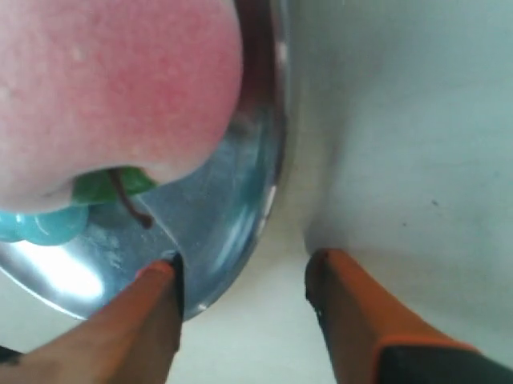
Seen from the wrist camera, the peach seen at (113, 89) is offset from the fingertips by 27 mm to the left.
